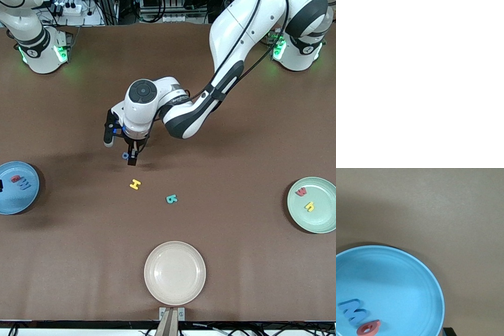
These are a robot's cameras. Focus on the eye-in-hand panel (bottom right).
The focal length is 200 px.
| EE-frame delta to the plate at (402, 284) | 2 cm right, 1 cm up, 13 cm forward. |
